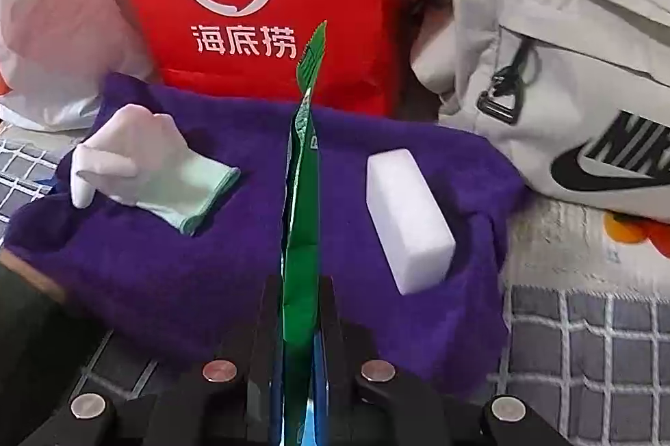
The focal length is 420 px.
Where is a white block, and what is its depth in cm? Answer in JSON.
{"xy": [410, 219], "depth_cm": 23.7}
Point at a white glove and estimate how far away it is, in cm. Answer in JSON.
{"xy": [139, 161], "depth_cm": 30.0}
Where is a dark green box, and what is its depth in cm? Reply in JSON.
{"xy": [3, 352], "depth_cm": 18.9}
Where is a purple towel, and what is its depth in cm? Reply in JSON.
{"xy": [167, 263], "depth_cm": 29.1}
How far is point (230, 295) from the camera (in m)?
0.27
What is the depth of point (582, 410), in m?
0.18
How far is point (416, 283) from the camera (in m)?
0.25
